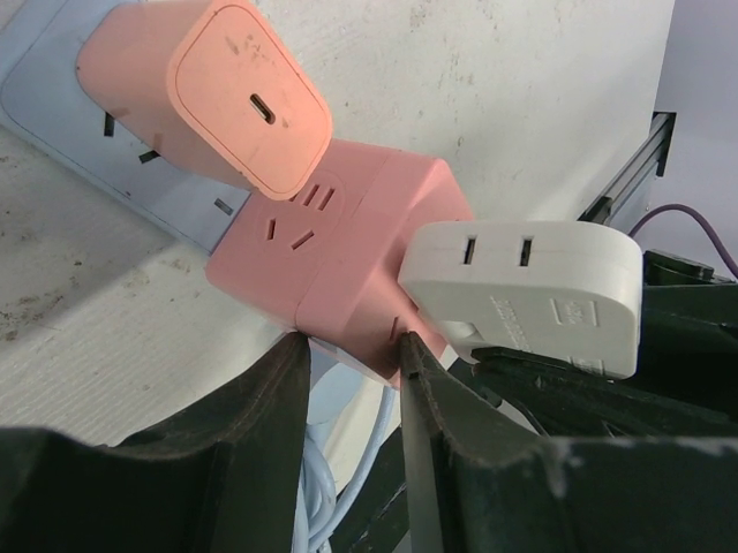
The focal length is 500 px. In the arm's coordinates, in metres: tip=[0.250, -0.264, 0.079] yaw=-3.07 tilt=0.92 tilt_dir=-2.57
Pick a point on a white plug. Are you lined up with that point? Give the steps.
White plug: pixel (528, 287)
Spot straight below the gripper: (351, 339)
Gap right in the picture ≈ 0.008 m
Gap up in the picture ≈ 0.031 m
Picture right, in the arm's axes = (cos(yaw), sin(yaw)) = (cos(-3.07), sin(-3.07)) = (-0.997, -0.072)
Picture up, in the arm's axes = (-sin(yaw), cos(yaw)) = (0.072, -0.997)
Move = gap right × picture right + gap up × picture up = 0.008 × (-0.997, -0.072) + 0.031 × (0.072, -0.997) = (-0.006, -0.031) m
New position = tip + move = (0.250, -0.264) + (-0.006, -0.031) = (0.244, -0.295) m
Distance to move = √((-0.006)² + (-0.031)²) = 0.032 m
Lined up (within 0.02 m)? 0.032 ≥ 0.02, so no
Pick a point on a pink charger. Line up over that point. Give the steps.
Pink charger: pixel (308, 256)
Spot straight below the gripper: (351, 339)
Gap right in the picture ≈ -0.006 m
Gap up in the picture ≈ 0.026 m
Picture right, in the arm's axes = (cos(yaw), sin(yaw)) = (cos(-3.07), sin(-3.07)) = (-0.997, -0.072)
Picture up, in the arm's axes = (-sin(yaw), cos(yaw)) = (0.072, -0.997)
Move = gap right × picture right + gap up × picture up = -0.006 × (-0.997, -0.072) + 0.026 × (0.072, -0.997) = (0.008, -0.025) m
New position = tip + move = (0.250, -0.264) + (0.008, -0.025) = (0.258, -0.289) m
Distance to move = √(0.008² + (-0.025)²) = 0.026 m
Lined up already (within 0.02 m)? 0.026 ≥ 0.02, so no
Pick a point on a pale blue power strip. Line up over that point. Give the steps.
Pale blue power strip: pixel (23, 83)
Spot straight below the gripper: (351, 339)
Gap right in the picture ≈ -0.046 m
Gap up in the picture ≈ 0.070 m
Picture right, in the arm's axes = (cos(yaw), sin(yaw)) = (cos(-3.07), sin(-3.07)) = (-0.997, -0.072)
Picture up, in the arm's axes = (-sin(yaw), cos(yaw)) = (0.072, -0.997)
Move = gap right × picture right + gap up × picture up = -0.046 × (-0.997, -0.072) + 0.070 × (0.072, -0.997) = (0.051, -0.066) m
New position = tip + move = (0.250, -0.264) + (0.051, -0.066) = (0.301, -0.330) m
Distance to move = √(0.051² + (-0.066)²) = 0.083 m
Lined up already (within 0.02 m)? 0.083 ≥ 0.02, so no
